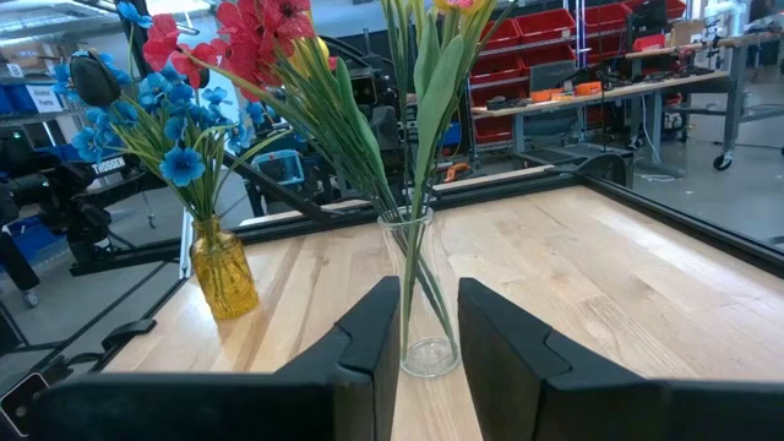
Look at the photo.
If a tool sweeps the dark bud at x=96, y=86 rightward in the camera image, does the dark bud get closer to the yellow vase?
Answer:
yes
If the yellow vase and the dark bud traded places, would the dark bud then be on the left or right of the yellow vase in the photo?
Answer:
right
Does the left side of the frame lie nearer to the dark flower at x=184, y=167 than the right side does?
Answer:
yes
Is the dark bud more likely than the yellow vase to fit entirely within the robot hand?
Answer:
yes
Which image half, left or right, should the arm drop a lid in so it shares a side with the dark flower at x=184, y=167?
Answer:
left
